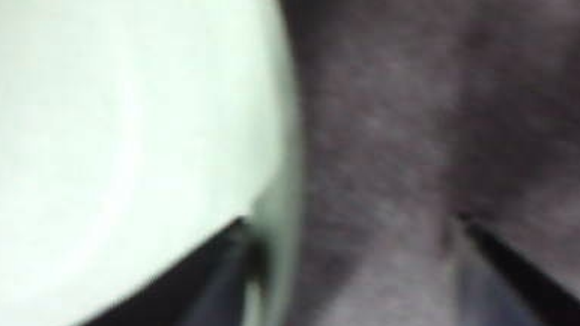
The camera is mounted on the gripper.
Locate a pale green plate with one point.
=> 36,45
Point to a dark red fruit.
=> I can't tell, because I don't see any dark red fruit.
